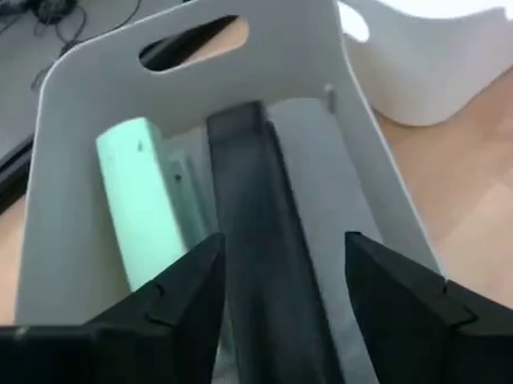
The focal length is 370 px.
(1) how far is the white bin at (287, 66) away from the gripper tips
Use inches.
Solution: 5.0 inches
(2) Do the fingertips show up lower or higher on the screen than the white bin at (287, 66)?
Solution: lower
